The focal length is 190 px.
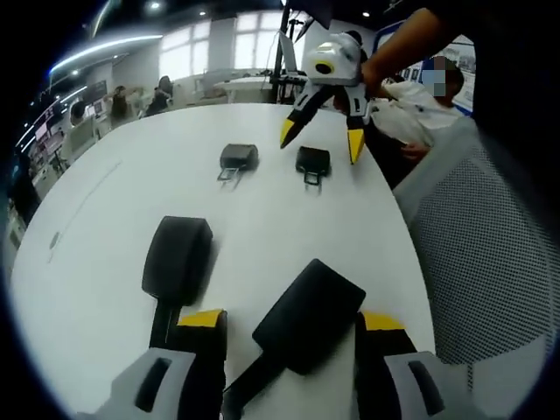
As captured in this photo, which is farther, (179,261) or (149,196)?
(149,196)

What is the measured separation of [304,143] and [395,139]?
0.813m

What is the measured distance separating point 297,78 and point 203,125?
0.585 metres

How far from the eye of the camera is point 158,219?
18.4 centimetres

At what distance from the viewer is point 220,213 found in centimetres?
20.0

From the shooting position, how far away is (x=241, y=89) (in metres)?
1.676

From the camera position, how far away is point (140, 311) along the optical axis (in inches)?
4.43

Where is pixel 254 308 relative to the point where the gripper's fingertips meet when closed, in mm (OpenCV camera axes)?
(-31, 9, 20)

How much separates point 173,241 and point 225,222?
0.215ft

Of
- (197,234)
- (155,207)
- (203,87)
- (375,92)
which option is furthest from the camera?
(203,87)

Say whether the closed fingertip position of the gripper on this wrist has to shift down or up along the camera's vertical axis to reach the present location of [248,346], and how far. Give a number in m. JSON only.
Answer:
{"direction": "down", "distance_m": 0.033}

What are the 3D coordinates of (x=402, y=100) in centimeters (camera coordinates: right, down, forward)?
(69.1, -75.0, 76.9)

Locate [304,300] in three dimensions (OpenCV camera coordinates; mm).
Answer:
(10, 51, 115)

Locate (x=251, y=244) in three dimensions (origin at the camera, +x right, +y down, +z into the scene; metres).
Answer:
(-0.036, 0.020, 0.176)

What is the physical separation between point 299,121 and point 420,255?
268mm

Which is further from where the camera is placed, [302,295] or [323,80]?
[323,80]

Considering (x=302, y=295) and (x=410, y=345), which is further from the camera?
(x=302, y=295)

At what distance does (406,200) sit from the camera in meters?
0.245

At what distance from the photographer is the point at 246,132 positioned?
0.370 meters

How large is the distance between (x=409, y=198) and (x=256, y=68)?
4.118 metres

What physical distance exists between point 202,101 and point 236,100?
4.708ft

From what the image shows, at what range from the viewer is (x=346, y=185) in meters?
0.260

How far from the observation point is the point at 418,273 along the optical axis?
0.167m

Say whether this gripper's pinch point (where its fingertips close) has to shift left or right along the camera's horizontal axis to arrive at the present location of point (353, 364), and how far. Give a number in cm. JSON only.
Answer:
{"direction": "right", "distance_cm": 4.7}

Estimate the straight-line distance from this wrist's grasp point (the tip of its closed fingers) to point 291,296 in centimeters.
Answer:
1.1

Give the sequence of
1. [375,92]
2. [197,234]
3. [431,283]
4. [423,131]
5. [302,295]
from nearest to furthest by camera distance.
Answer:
[302,295], [197,234], [431,283], [375,92], [423,131]

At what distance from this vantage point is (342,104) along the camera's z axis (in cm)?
26.5
